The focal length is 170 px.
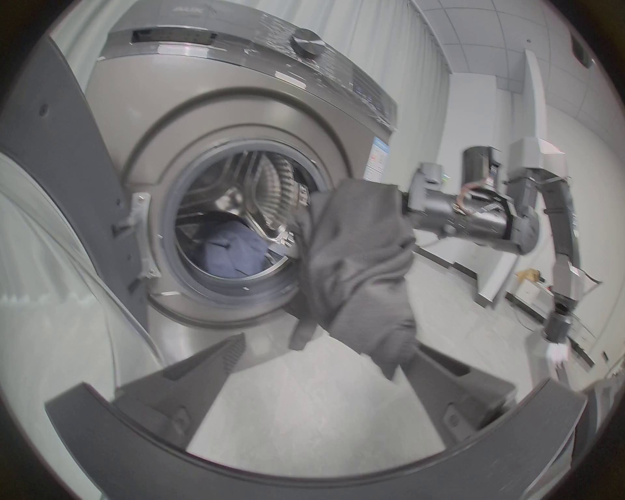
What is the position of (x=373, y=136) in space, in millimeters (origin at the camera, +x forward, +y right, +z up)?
(324, 138, 253)

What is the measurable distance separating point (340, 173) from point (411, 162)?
162.0cm

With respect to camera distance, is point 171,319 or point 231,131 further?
point 171,319

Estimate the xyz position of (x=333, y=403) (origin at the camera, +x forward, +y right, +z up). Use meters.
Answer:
(0.411, 0.067, -0.481)

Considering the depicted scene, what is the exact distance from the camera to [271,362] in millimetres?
506

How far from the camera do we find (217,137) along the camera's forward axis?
0.606ft

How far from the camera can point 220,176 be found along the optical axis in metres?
0.432

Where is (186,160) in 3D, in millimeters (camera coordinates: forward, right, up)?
(174, -164, 115)

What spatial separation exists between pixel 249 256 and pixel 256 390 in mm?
417

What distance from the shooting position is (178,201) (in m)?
0.189

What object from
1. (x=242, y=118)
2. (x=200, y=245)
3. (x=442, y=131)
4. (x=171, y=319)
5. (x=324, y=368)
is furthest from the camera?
(x=442, y=131)

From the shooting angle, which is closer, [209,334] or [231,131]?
[231,131]

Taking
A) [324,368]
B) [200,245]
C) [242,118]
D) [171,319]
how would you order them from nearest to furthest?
[242,118] < [171,319] < [200,245] < [324,368]

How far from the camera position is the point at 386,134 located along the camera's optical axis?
34.4 centimetres

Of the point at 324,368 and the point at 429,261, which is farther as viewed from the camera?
the point at 429,261

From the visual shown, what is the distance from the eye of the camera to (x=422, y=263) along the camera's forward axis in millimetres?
1881

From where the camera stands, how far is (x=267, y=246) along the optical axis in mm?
531

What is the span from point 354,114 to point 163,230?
0.384 meters

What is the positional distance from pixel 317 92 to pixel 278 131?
0.095 meters

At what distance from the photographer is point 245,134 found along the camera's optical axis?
0.204 meters

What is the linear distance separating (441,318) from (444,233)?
1.134 m

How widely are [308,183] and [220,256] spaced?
0.311 meters

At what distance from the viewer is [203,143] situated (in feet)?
0.585
